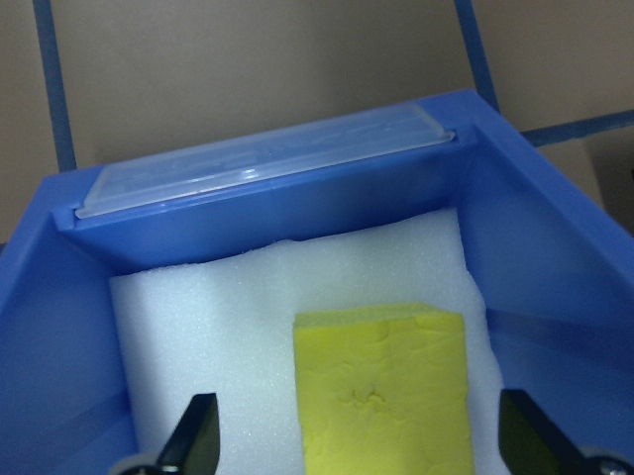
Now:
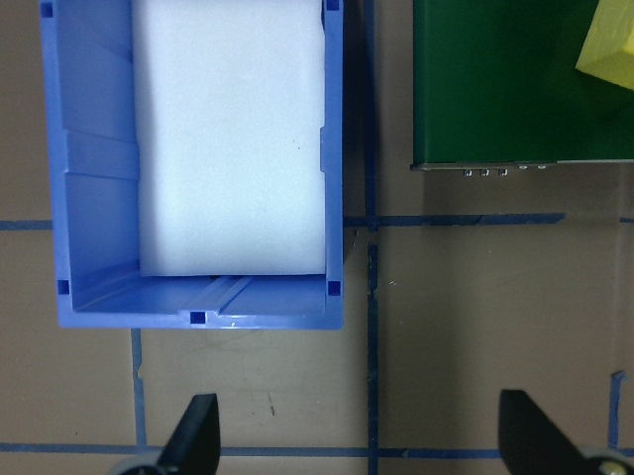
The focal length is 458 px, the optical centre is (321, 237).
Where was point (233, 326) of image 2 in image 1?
out of view
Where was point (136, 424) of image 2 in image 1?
out of view
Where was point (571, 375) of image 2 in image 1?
out of view
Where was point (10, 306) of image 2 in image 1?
out of view
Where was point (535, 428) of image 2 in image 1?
on the gripper
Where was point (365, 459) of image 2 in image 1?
out of view
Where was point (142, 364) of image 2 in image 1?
out of view
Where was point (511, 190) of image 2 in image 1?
out of view
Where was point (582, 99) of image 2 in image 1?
out of view
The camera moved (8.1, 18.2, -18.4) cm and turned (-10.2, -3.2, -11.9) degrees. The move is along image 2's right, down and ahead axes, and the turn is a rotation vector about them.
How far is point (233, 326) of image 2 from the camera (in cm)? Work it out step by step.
Match in image 1: out of view, so can't triangulate
Depth ≈ 30.9 cm
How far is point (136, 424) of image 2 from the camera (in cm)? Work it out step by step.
Match in image 1: out of view, so can't triangulate
Depth ≈ 47.6 cm
